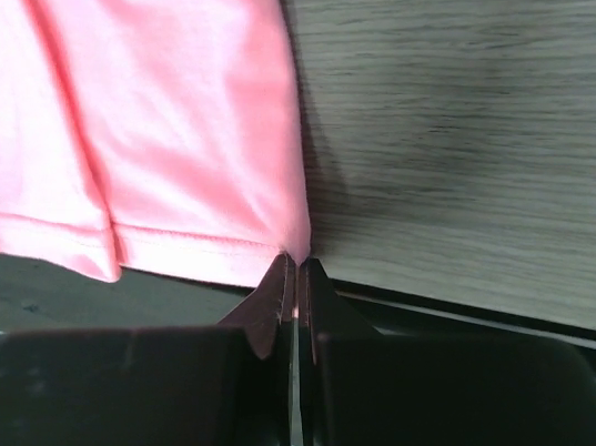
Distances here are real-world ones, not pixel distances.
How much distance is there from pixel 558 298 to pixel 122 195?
160mm

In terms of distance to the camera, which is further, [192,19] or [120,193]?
[120,193]

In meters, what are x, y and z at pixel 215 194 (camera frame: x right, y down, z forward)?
(-0.028, -0.010, 0.151)

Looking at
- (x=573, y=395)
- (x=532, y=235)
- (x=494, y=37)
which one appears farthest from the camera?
(x=532, y=235)

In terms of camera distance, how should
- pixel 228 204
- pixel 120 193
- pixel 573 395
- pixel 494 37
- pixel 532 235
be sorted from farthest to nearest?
pixel 120 193 → pixel 228 204 → pixel 532 235 → pixel 494 37 → pixel 573 395

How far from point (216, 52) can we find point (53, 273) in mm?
197

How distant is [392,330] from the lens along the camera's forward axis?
16.4 centimetres

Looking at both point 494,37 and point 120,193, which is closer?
point 494,37

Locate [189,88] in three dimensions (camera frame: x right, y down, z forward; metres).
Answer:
(-0.034, -0.042, 0.134)

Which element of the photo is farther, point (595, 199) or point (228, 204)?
point (228, 204)

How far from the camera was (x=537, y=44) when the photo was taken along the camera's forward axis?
9.5cm

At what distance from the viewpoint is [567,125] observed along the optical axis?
0.330 feet

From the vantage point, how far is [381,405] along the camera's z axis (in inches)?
1.40

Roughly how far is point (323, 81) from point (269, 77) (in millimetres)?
15

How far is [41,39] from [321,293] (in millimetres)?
132

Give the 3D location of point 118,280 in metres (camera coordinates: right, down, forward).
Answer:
(-0.094, 0.030, 0.229)

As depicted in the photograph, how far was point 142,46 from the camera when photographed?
0.135 m

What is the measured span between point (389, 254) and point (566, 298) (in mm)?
53

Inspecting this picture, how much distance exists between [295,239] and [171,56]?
2.70 inches

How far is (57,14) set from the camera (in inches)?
5.74

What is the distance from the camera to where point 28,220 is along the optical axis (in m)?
0.220

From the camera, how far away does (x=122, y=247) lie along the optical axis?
0.197 meters

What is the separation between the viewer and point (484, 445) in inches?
1.16
